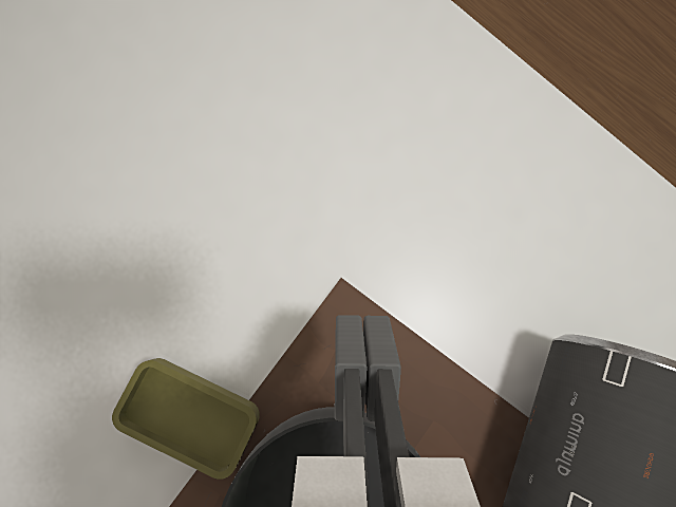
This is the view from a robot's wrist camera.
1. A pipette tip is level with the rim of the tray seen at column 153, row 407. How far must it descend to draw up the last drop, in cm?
0.8
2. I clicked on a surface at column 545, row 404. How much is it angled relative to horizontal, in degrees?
89
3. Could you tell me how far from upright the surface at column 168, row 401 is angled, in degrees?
90
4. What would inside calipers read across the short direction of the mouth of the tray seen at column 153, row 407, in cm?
3.4
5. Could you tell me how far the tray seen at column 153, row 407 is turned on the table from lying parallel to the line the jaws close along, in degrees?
24
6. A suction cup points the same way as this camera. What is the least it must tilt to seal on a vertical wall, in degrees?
81
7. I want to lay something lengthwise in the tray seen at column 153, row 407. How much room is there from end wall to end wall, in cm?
6.7
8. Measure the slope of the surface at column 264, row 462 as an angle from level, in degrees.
1
